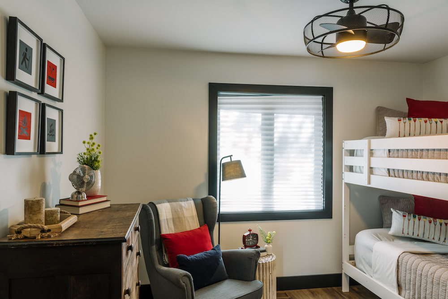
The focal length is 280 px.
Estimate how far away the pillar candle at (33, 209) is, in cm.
117.5
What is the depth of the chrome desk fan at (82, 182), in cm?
155.8
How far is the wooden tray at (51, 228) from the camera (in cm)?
115.3
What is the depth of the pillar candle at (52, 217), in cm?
123.7
